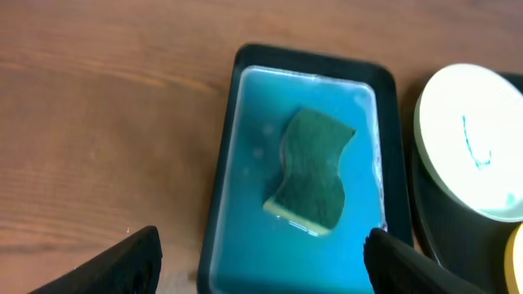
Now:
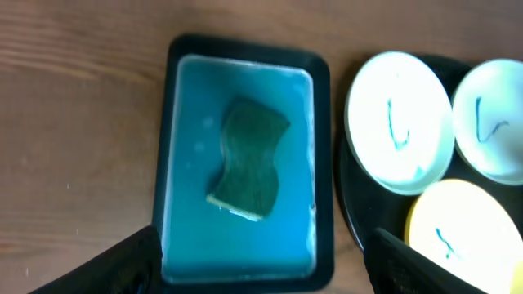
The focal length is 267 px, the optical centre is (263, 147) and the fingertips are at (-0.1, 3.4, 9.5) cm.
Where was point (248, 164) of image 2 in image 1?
[311, 169]
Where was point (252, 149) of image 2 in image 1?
[315, 154]
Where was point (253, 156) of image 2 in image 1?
[317, 161]
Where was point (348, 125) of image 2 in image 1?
[421, 138]
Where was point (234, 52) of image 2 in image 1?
[297, 64]
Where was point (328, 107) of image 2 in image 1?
[396, 117]
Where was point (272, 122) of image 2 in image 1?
[336, 129]
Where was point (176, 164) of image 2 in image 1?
[234, 168]
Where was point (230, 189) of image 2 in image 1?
[291, 193]
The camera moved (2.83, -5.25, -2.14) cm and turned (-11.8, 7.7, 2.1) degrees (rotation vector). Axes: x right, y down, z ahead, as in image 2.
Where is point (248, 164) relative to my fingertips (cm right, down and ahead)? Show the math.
Same point in image 1: (311, 169)
Lens distortion: small
With the camera's turn undone = (311, 169) rotated by (11.8, -7.7, -2.1) degrees = (274, 113)
Disparity in y = 113 - 164 = -51 px
Pixels from centre = 113 - 147 = -34 px
Depth = (focal length * move down - pixels from centre * move ahead) / disparity = (267 * (-5.25) - (-34) * (-2.14)) / (-51) = (-1401.75 - 72.76) / (-51) = -1474.51 / (-51) = 28.9 cm
Right of the camera = (x - centre x) * depth / focal length = (248 - 263) * 28.9 / 267 = -1.6 cm
Down from the camera = (y - centre y) * depth / focal length = (164 - 147) * 28.9 / 267 = 1.8 cm
From the fingertips = (right, down, depth) - fingertips = (-1.6, 1.8, 28.9) - (-0.1, 3.4, 9.5) = (-1.5, -1.6, 19.4) cm
Is that point where the fingertips would close? no
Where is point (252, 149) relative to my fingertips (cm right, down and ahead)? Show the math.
Same point in image 1: (315, 154)
Lens distortion: small
With the camera's turn undone = (315, 154) rotated by (11.8, -7.7, -2.1) degrees = (278, 98)
Disparity in y = 98 - 149 = -51 px
Pixels from centre = 98 - 147 = -49 px
Depth = (focal length * move down - pixels from centre * move ahead) / disparity = (267 * (-5.25) - (-49) * (-2.14)) / (-51) = (-1401.75 - 104.86) / (-51) = -1506.61 / (-51) = 29.5 cm
Right of the camera = (x - centre x) * depth / focal length = (252 - 263) * 29.5 / 267 = -1.2 cm
Down from the camera = (y - centre y) * depth / focal length = (149 - 147) * 29.5 / 267 = 0.2 cm
From the fingertips = (right, down, depth) - fingertips = (-1.2, 0.2, 29.5) - (-0.1, 3.4, 9.5) = (-1.1, -3.2, 20.0) cm
Is that point where the fingertips would close? no
